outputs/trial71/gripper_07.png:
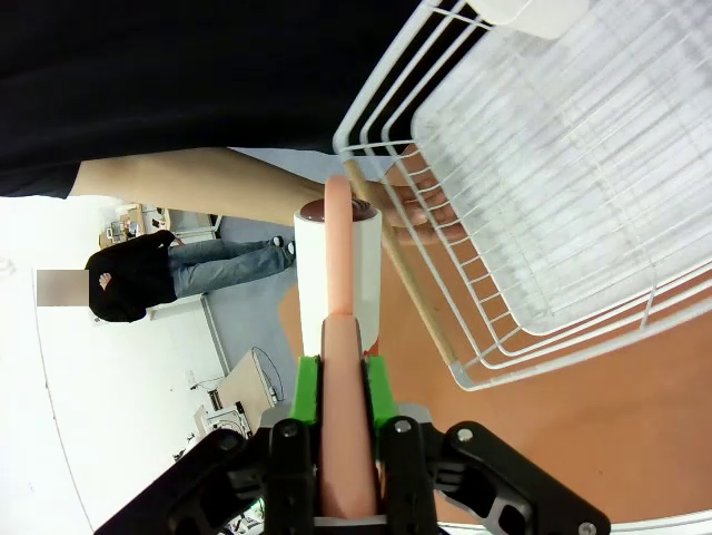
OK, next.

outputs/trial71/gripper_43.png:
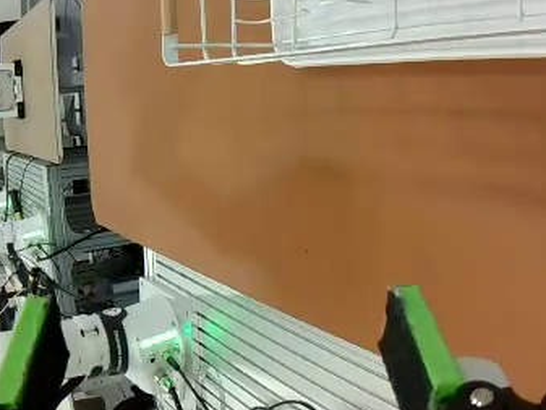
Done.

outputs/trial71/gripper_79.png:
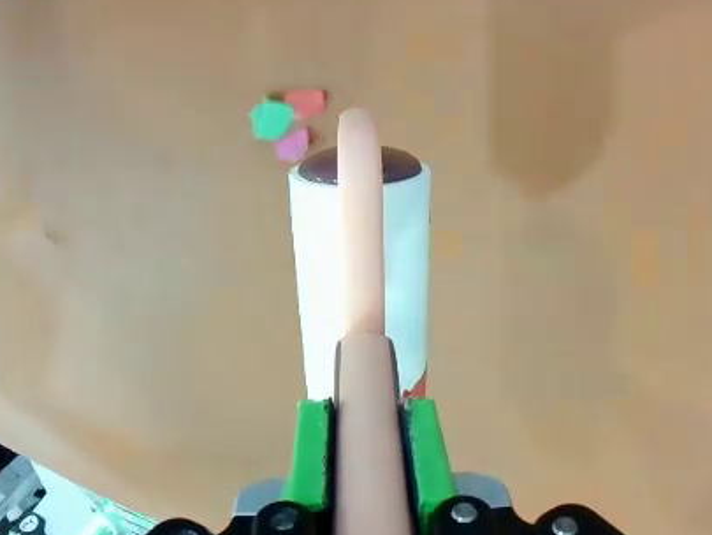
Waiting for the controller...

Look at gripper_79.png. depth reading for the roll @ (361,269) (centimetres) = 17.1
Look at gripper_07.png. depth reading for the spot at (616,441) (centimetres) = 36.8
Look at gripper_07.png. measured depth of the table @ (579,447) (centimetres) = 41.2
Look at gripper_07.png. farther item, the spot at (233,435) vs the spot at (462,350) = spot at (462,350)
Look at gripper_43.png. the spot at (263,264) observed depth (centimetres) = 69.8
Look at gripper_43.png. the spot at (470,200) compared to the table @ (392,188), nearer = spot at (470,200)
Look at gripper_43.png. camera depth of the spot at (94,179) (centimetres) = 118.6
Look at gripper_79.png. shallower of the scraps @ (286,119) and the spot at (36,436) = scraps @ (286,119)
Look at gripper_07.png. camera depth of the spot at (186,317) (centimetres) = 454.2
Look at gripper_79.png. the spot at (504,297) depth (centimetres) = 34.7
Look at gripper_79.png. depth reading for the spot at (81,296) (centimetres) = 55.8
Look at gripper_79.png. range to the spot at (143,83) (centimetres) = 41.2
